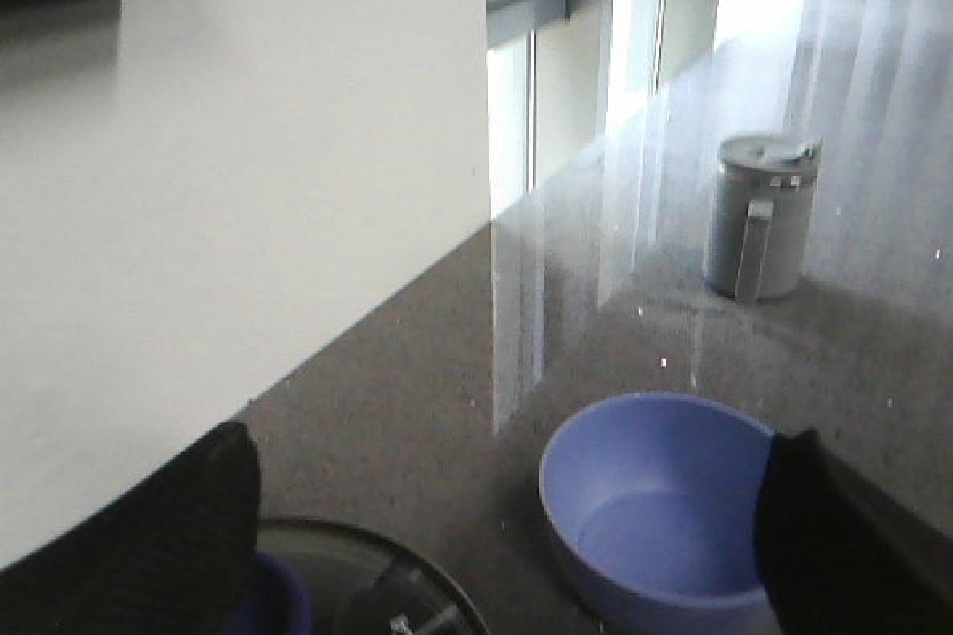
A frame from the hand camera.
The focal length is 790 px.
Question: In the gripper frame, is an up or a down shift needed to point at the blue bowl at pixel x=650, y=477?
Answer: down

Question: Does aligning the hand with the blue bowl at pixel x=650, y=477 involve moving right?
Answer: yes

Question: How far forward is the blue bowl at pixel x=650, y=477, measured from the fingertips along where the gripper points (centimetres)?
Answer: 32 centimetres

